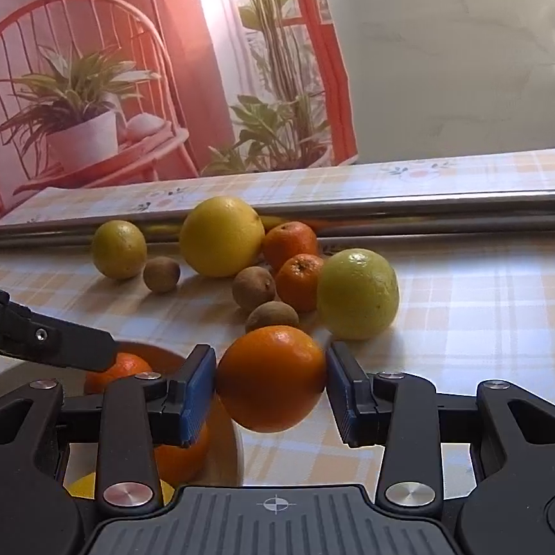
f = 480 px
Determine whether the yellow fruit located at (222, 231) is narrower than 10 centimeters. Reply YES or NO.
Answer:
YES
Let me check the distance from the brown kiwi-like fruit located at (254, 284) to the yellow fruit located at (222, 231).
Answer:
Approximately 5.0 centimeters
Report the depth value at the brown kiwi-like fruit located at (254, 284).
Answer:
Approximately 29.4 centimeters
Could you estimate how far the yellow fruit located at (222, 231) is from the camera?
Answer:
Approximately 32.3 centimeters
